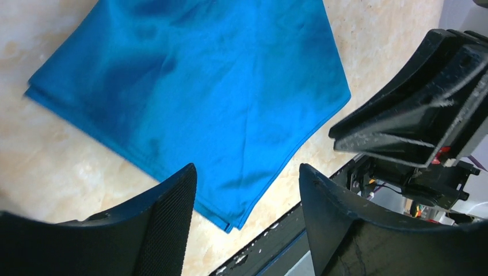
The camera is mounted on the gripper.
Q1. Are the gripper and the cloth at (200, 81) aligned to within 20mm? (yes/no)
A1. No

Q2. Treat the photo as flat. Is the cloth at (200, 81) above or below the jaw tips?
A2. Above

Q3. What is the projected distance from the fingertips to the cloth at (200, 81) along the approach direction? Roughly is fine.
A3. 9cm

